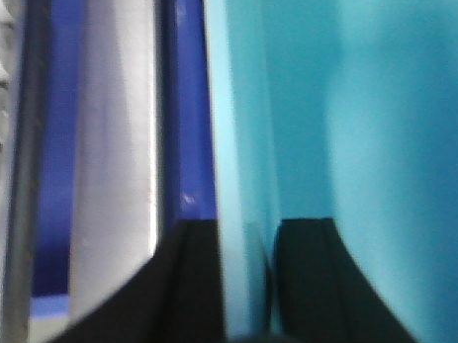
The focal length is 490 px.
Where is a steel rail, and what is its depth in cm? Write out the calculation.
Location: (115, 93)
Edges: (81, 105), (156, 109)
Size in the image = √((156 - 81)² + (109 - 105)²) = 75 px
Actual size ≈ 3.4 cm
Depth = focal length × actual size / size in the image = 490 × 3.4 / 75 = 22.2 cm
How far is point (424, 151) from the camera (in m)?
0.200
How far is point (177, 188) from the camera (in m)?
0.233
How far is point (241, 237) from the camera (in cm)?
8.9
